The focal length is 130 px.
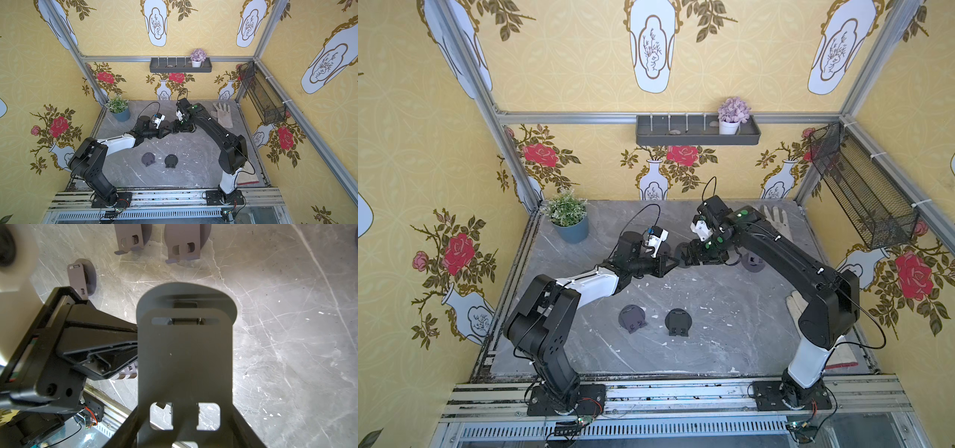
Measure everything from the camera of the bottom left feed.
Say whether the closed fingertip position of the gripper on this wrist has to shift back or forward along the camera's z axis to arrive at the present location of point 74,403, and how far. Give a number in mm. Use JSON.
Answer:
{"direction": "forward", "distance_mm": 22}

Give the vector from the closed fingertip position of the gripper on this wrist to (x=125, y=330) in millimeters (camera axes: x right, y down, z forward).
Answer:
(-52, -56, 19)

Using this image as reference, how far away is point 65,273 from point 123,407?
385 millimetres

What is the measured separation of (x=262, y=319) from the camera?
0.710 feet

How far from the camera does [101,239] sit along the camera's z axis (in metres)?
0.285

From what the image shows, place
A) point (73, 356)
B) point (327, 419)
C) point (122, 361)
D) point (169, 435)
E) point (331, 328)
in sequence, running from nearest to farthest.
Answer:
point (169, 435)
point (73, 356)
point (122, 361)
point (331, 328)
point (327, 419)

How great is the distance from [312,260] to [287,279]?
0.034 metres

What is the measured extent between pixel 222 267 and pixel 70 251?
0.381 metres

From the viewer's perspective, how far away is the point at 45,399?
93 mm

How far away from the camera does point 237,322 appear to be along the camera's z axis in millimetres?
229

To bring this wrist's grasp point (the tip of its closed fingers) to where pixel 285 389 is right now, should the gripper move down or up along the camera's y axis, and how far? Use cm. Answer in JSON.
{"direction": "down", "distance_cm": 3.8}

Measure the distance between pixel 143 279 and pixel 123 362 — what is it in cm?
19.9

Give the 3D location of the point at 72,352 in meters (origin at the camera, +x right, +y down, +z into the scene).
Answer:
(-0.085, 0.011, 0.097)

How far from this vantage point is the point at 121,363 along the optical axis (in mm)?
132

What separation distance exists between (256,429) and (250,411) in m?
0.039

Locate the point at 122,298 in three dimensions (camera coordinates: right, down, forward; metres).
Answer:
(-0.144, -0.085, 0.298)

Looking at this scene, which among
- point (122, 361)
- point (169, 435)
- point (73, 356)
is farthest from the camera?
point (122, 361)

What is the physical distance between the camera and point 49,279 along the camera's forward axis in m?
0.365

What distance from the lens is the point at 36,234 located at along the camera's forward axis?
0.346 meters

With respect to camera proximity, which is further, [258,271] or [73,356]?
[258,271]

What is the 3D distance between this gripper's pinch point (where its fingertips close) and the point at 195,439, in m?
0.024

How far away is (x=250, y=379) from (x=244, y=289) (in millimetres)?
156

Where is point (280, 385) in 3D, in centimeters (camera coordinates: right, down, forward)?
(17.6, 8.1, 22.7)

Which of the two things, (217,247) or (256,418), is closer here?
(217,247)

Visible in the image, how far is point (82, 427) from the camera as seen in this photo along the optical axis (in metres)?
0.453

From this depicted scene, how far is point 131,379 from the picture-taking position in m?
0.341

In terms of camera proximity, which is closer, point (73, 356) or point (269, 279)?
point (73, 356)
